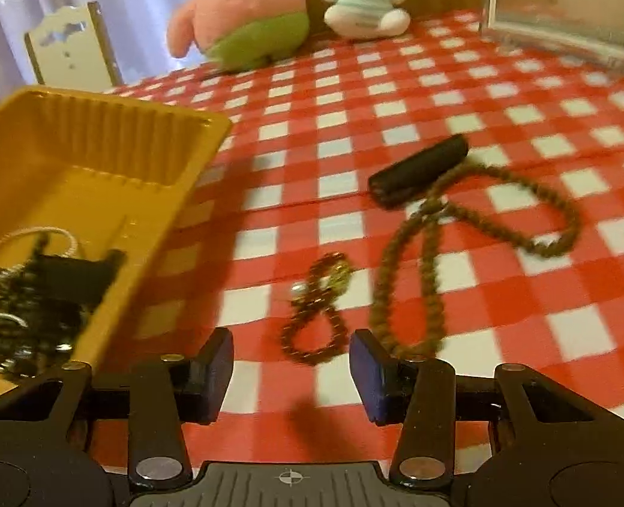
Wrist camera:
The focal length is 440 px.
How far does the black cylinder pendant at column 417, row 171 lie from the point of view of this shot in millimeters? Roughly is fine. 276 mm
Range to the red-and-white checked tabletop at column 591, row 296 in millimeters? Roughly is fine. 190 mm
Need the farther of the point at column 414, row 316 and the yellow plastic tray at column 99, row 152 from the camera. the yellow plastic tray at column 99, row 152
The point at column 597, row 0: more than 800 mm from the lens or not? Return a boolean. false
For this image, determine the depth of the point at column 29, row 415. Report lengths in millimeters. Roughly is fine. 70 mm
Which is closest to the camera between the point at column 248, row 312 and the point at column 312, row 63? the point at column 248, row 312
